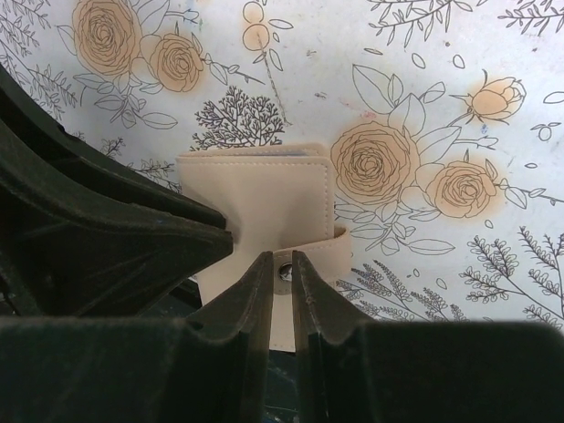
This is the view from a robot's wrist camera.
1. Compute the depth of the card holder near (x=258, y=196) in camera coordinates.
It's 16.8cm away.
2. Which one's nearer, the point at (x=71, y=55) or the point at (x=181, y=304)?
The nearer one is the point at (x=71, y=55).
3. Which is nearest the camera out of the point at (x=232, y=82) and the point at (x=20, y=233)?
The point at (x=20, y=233) is closest.
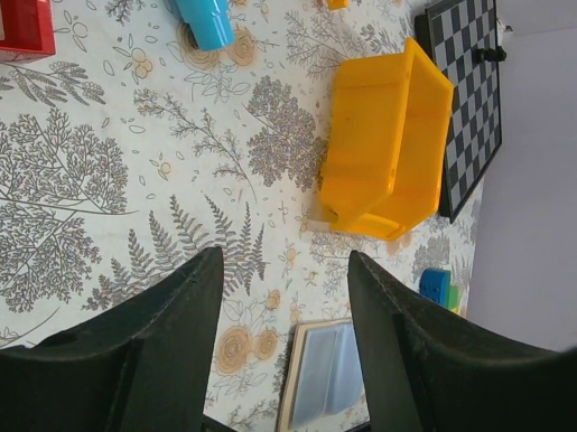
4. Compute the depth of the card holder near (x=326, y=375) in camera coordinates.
It's 45.8cm away.
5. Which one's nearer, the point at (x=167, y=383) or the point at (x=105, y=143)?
The nearer one is the point at (x=167, y=383).
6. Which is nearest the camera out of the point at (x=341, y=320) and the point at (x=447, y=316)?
The point at (x=447, y=316) is closest.
